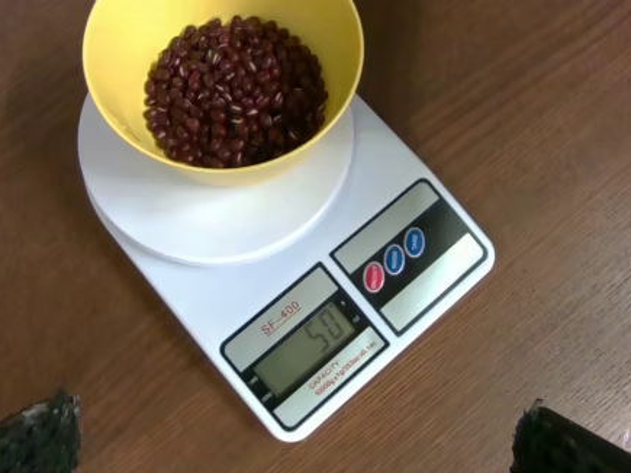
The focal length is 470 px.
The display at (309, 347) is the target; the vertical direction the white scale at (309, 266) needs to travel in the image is down.
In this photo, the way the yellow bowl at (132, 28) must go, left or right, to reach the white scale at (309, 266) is right.
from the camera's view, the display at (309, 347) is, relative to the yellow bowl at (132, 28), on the right.
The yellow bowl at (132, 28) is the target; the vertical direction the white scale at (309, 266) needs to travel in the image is up.
